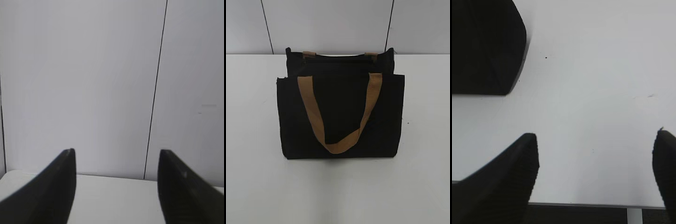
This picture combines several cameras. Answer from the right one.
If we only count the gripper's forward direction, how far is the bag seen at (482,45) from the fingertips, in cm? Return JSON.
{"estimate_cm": 23.9}
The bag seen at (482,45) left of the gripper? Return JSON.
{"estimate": true}
